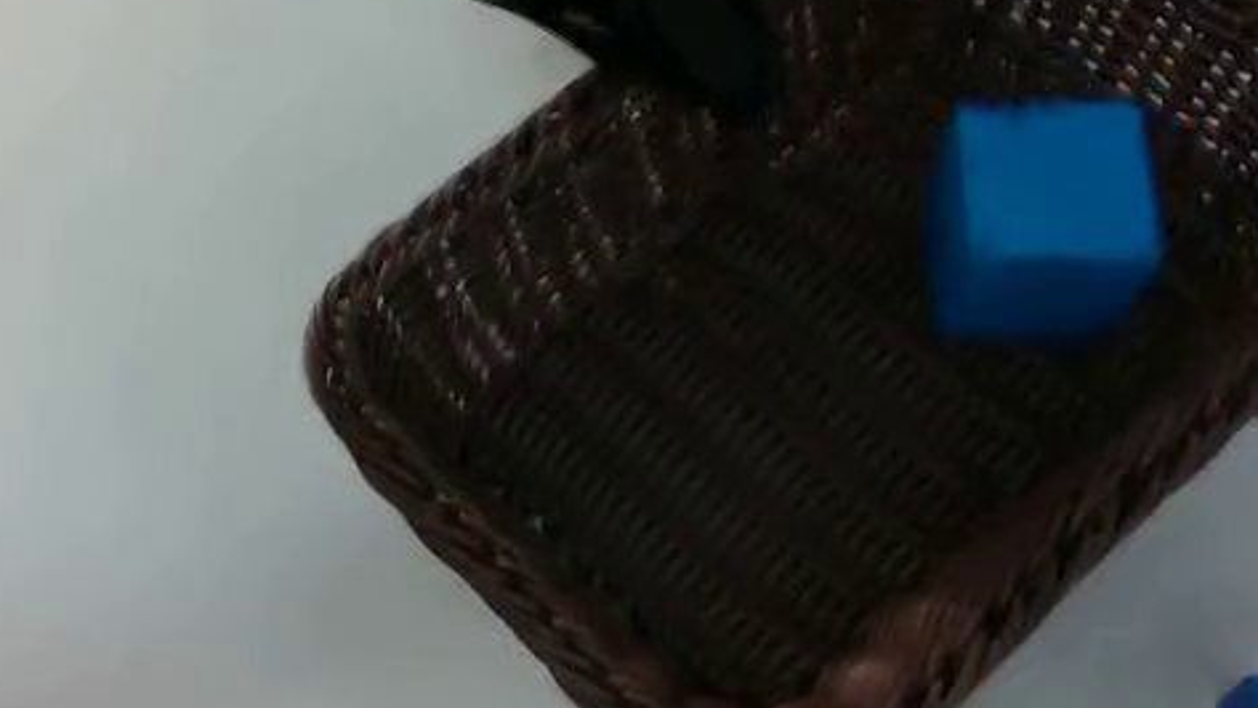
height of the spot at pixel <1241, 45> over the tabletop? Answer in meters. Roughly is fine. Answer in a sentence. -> Its height is 0.05 m.
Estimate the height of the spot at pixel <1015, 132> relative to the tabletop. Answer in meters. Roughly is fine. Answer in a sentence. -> It's 0.07 m up.
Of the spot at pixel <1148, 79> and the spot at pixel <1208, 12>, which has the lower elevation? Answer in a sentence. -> It's the spot at pixel <1148, 79>.
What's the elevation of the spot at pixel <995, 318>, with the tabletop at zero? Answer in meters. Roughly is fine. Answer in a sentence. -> Its height is 0.03 m.
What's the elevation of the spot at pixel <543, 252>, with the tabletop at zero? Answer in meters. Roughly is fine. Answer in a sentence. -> Its height is 0.04 m.
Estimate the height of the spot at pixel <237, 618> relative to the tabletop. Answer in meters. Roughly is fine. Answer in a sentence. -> It's 0.00 m up.
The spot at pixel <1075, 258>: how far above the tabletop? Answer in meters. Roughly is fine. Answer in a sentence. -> It's 0.06 m up.
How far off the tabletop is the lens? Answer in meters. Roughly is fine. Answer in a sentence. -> The camera is at 0.46 m.
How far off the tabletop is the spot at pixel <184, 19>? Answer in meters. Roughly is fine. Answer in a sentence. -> It's 0.00 m up.
